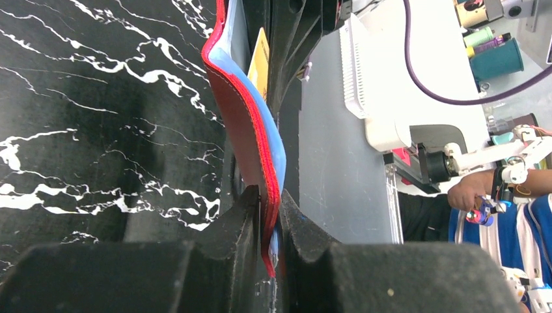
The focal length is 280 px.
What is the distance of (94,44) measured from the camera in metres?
0.261

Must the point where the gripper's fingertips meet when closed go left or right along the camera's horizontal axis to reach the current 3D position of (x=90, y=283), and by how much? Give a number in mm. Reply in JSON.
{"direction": "left", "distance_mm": 17}

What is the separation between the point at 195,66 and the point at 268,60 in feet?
0.621

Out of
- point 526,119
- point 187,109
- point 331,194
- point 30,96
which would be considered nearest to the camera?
point 30,96

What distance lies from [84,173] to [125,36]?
0.148 metres

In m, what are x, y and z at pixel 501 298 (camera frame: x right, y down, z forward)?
(0.025, 0.015, 0.030)

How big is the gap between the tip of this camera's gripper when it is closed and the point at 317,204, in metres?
0.350

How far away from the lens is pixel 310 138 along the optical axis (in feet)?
1.677

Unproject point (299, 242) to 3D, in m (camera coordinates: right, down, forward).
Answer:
(0.008, 0.022, 0.075)

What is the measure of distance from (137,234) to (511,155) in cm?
97.8

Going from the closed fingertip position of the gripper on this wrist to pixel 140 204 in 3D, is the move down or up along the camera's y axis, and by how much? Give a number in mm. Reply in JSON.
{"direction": "down", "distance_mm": 25}

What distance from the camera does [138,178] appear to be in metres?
0.267

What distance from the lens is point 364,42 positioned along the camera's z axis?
72.2 cm

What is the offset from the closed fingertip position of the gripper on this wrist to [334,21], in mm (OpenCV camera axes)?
(50, -121, 63)

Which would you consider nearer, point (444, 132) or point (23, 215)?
point (23, 215)

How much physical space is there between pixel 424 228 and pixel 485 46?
1975mm

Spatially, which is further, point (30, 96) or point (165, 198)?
point (165, 198)

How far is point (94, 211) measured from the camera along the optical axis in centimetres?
23.3

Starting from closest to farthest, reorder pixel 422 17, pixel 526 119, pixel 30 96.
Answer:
pixel 30 96, pixel 526 119, pixel 422 17

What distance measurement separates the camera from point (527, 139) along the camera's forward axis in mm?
748

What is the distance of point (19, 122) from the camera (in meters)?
0.209

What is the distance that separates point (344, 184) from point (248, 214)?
1.635 feet

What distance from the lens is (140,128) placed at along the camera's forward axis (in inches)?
10.97

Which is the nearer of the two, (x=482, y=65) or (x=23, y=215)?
(x=23, y=215)

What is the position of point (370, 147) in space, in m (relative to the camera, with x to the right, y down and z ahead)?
(0.253, -0.029, 0.717)

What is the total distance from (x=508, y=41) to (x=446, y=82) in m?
0.518

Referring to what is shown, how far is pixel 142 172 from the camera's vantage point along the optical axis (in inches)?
10.65
